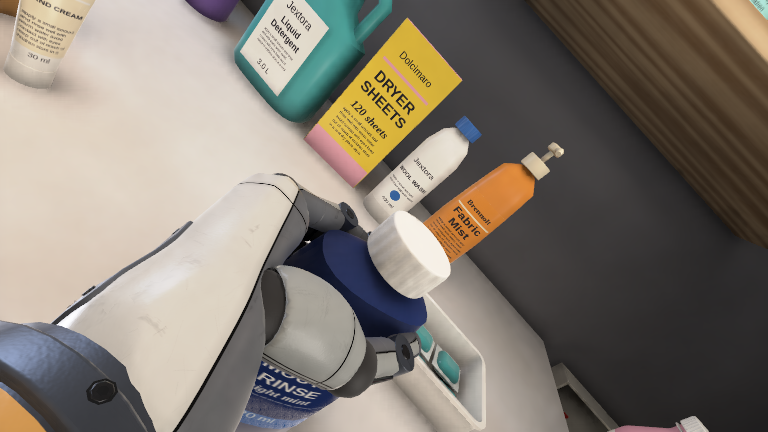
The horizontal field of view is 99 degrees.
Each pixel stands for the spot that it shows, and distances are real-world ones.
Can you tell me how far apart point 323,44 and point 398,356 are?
0.490 m

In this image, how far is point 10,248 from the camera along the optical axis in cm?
18.3

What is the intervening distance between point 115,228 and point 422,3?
2.415 feet

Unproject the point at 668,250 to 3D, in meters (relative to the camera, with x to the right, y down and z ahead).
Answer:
(0.610, 0.074, 0.704)

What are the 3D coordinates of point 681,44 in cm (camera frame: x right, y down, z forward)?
(34.5, -19.9, 38.1)

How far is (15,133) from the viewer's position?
0.225 metres

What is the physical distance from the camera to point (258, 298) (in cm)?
8.6

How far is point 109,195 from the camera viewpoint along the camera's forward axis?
0.805 ft

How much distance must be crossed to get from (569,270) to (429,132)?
46.3cm

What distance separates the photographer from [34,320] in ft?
0.562

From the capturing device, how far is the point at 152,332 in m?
0.064

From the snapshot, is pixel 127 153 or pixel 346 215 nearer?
pixel 346 215

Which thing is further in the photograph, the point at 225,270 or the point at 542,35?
the point at 542,35

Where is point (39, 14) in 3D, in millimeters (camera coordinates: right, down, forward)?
(-242, -141, 230)

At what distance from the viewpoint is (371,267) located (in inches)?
6.07

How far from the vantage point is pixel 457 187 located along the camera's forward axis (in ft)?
2.615

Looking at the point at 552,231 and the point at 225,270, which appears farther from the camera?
the point at 552,231

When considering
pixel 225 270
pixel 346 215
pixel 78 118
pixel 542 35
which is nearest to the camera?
pixel 225 270

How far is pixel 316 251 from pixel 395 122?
1.359 feet

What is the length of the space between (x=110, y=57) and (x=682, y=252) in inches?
40.00

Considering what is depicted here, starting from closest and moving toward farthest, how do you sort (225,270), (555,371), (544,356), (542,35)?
(225,270)
(542,35)
(544,356)
(555,371)

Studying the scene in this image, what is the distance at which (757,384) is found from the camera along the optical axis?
28.26 inches

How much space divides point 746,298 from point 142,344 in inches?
40.40
